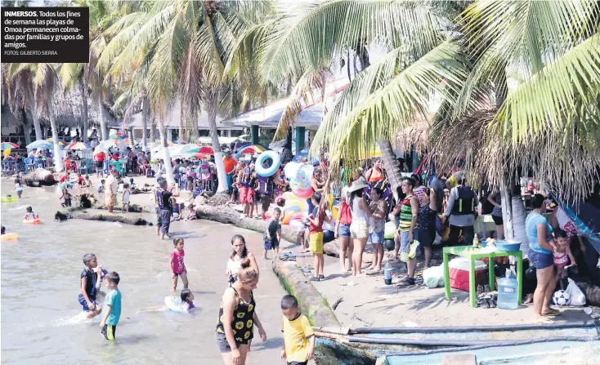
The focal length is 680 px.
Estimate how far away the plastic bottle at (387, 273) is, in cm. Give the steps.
Edges: (388, 261), (388, 284)
Actual size ≈ 36.3 cm
Size in the image = 284 − 261 = 23 px
Depth = focal length × actual size / size in the image = 680 × 36.3 / 23 = 1073.2 cm
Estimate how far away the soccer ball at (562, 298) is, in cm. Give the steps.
Edges: (552, 298), (569, 298)
Actual size ≈ 23.1 cm
Size in the image = 569 − 552 = 17 px
Depth = focal length × actual size / size in the image = 680 × 23.1 / 17 = 924.0 cm
